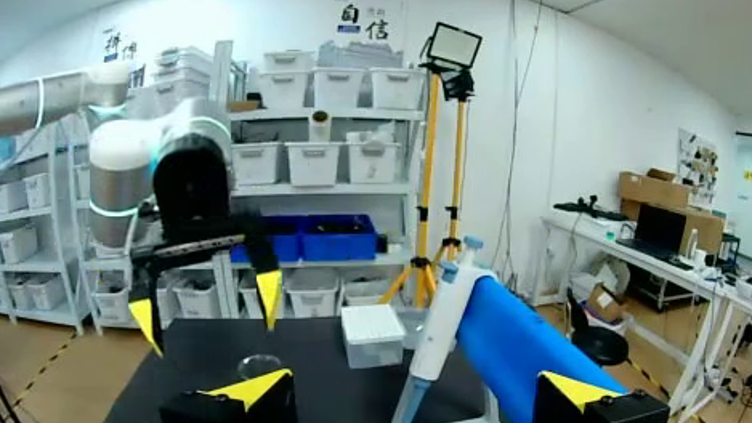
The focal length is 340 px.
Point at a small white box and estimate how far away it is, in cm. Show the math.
Pixel: (374, 334)
Edges: (344, 338), (404, 333)
Apparent span = √((404 - 344)² + (338 - 333)²) = 60 px
True span ≈ 10.8 cm
Distance from the camera = focal length × true span / apparent span = 340 × 10.8 / 60 = 61.2 cm
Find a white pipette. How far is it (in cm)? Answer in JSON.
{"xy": [436, 337], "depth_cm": 30.8}
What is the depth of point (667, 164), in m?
3.015
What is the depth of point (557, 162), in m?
2.658
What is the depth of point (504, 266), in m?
2.801
